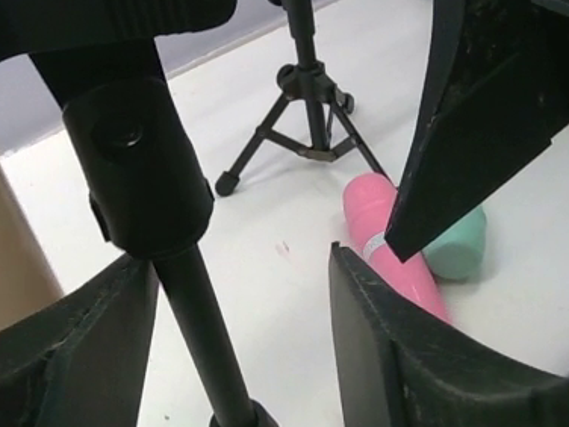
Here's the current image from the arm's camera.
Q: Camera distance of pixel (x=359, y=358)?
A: 103 mm
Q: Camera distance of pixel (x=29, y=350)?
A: 83 mm
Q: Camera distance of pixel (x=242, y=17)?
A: 731 mm
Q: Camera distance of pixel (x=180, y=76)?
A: 681 mm
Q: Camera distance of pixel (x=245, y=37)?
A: 731 mm
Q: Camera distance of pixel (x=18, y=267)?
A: 124 mm
